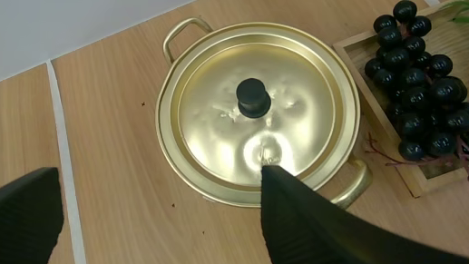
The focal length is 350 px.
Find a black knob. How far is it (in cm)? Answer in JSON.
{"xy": [253, 96], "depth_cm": 27.4}
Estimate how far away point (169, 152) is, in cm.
29.7
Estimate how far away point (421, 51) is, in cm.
32.0
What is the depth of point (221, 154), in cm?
29.0
